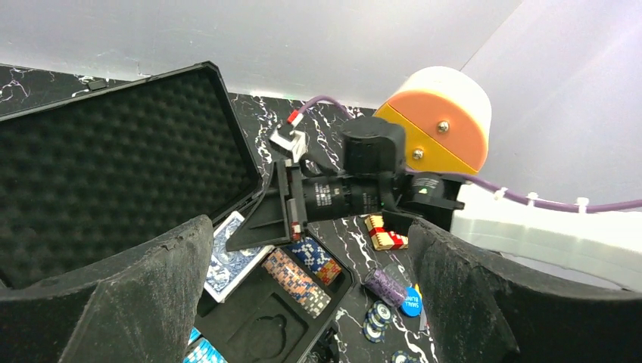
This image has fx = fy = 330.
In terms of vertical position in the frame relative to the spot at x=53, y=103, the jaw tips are further down.
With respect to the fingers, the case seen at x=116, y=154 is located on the left.
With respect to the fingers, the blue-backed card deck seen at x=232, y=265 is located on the left.
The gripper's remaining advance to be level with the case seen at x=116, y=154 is 19.4cm.
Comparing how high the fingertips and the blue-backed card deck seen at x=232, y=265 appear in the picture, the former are higher.
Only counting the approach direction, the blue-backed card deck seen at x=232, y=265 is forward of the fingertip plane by 9.5cm.
